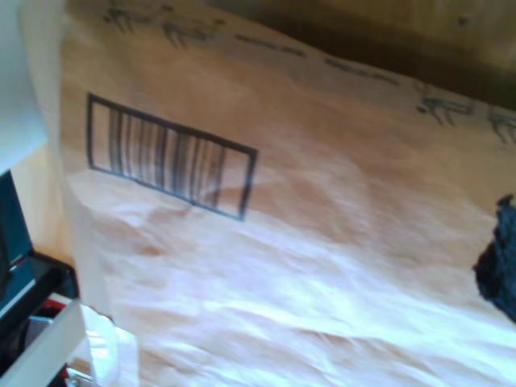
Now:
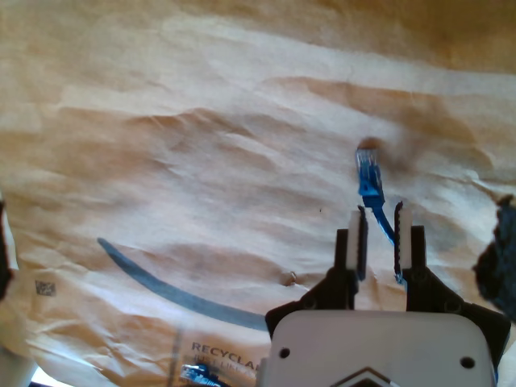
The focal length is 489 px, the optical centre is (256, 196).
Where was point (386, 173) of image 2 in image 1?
out of view
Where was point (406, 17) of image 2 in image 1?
out of view
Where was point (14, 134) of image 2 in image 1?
[170, 315]
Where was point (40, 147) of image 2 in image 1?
[192, 329]
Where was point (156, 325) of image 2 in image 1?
out of view
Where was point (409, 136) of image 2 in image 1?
out of view
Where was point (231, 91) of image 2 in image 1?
[425, 338]
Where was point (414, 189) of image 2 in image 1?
out of view
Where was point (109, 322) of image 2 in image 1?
out of view
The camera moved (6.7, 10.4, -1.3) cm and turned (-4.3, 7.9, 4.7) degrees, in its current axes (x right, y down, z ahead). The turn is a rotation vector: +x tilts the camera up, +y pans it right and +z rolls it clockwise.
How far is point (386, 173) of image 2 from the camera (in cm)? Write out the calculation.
Same point in image 1: out of view, so can't triangulate
Estimated depth ≈ 29.4 cm
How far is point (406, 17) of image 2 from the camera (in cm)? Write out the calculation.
Same point in image 1: out of view, so can't triangulate
Estimated depth ≈ 22.6 cm
